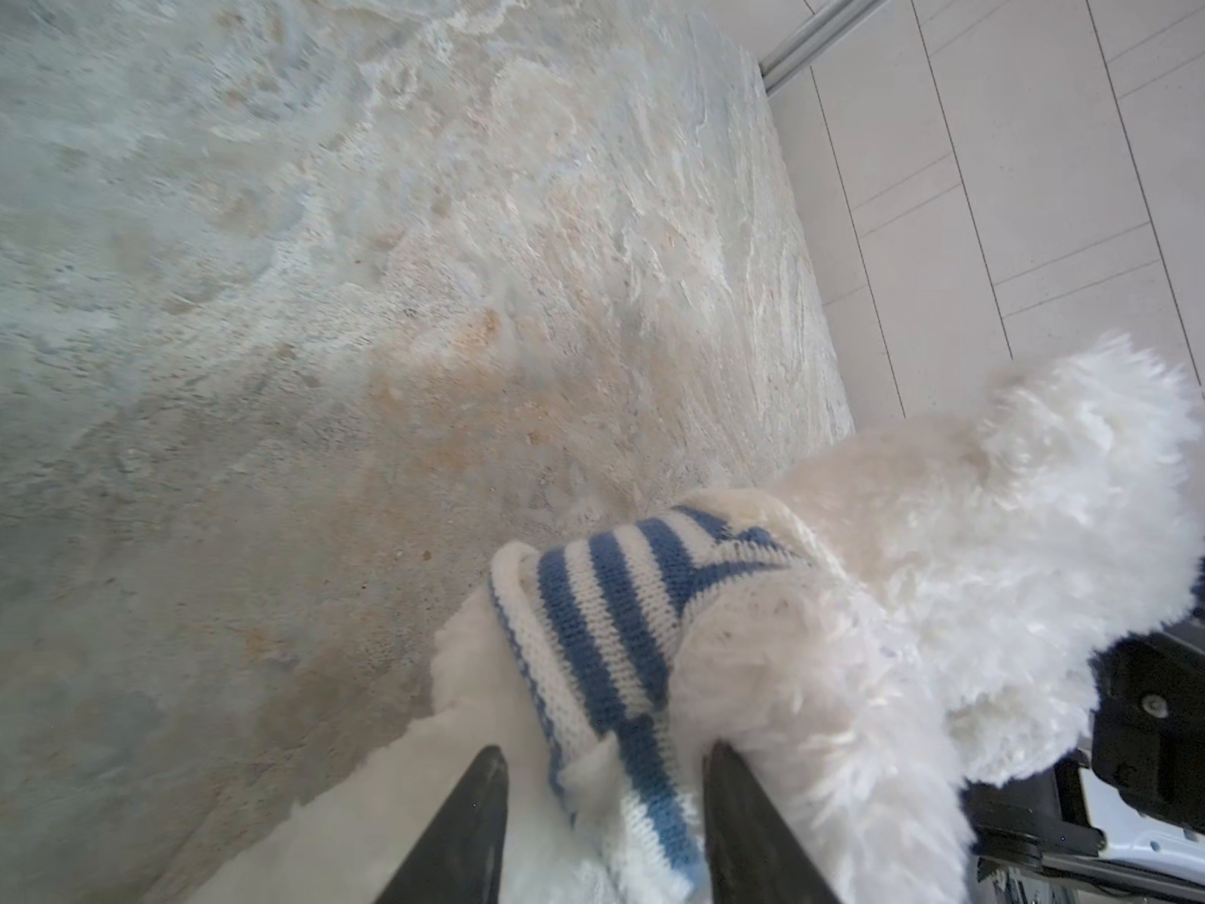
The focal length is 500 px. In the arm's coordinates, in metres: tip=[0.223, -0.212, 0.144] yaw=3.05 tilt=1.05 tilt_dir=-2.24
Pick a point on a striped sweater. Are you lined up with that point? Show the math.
Striped sweater: at (596, 604)
Where the gripper would land if lowered straight down: (342, 730)
Gap right in the picture ≈ 0.006 m
Gap up in the picture ≈ 0.030 m
Picture right, in the arm's axes = (cos(yaw), sin(yaw)) = (cos(3.05), sin(3.05)) = (-0.996, 0.091)
Picture up, in the arm's axes = (-sin(yaw), cos(yaw)) = (-0.091, -0.996)
Move = gap right × picture right + gap up × picture up = 0.006 × (-0.996, 0.091) + 0.030 × (-0.091, -0.996) = (-0.009, -0.029) m
Goal = tip + move = (0.223, -0.212) + (-0.009, -0.029) = (0.214, -0.241) m
Distance to move = √((-0.009)² + (-0.029)²) = 0.030 m
Lined up (within 0.02 m)? 0.030 ≥ 0.02, so no
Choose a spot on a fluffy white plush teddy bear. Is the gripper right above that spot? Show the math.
Fluffy white plush teddy bear: at (897, 597)
Where the gripper would land if lowered straight down: (342, 730)
Gap right in the picture ≈ 0.067 m
Gap up in the picture ≈ 0.032 m
Picture right, in the arm's axes = (cos(yaw), sin(yaw)) = (cos(3.05), sin(3.05)) = (-0.996, 0.091)
Picture up, in the arm's axes = (-sin(yaw), cos(yaw)) = (-0.091, -0.996)
Move = gap right × picture right + gap up × picture up = 0.067 × (-0.996, 0.091) + 0.032 × (-0.091, -0.996) = (-0.070, -0.026) m
Goal = tip + move = (0.223, -0.212) + (-0.070, -0.026) = (0.153, -0.238) m
Distance to move = √((-0.070)² + (-0.026)²) = 0.075 m
Lined up (within 0.02 m)? 0.075 ≥ 0.02, so no
